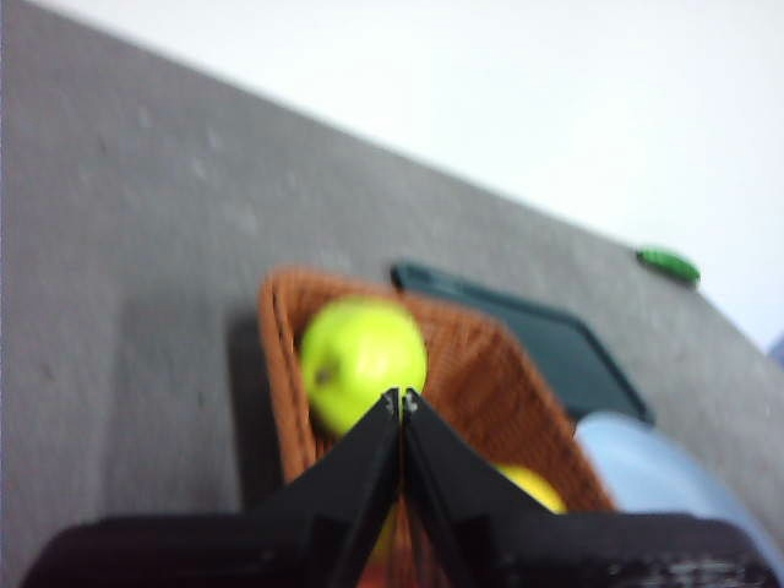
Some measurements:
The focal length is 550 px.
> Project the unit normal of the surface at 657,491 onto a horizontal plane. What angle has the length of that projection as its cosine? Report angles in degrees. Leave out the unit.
88
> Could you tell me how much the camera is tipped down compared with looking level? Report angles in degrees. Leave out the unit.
28
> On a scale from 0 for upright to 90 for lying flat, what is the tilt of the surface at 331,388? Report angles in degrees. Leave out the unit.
17
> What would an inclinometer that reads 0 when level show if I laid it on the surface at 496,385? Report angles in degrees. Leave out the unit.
66
